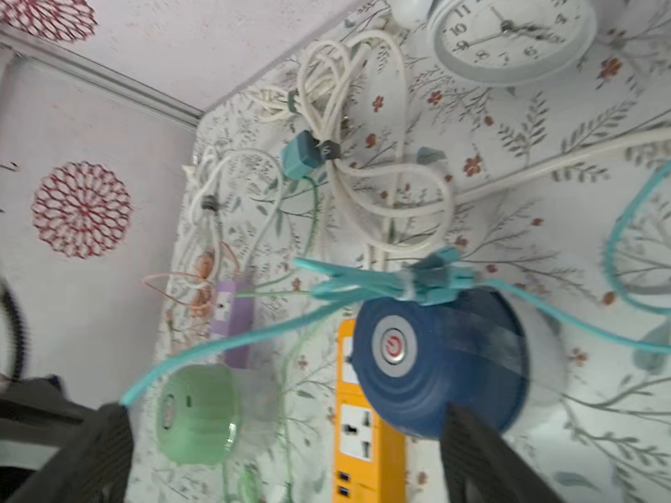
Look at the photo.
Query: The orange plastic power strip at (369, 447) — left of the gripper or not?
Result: no
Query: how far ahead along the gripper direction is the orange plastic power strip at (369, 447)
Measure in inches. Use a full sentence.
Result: The along-axis distance from the fingertips to the orange plastic power strip at (369, 447) works out to 5.9 in.
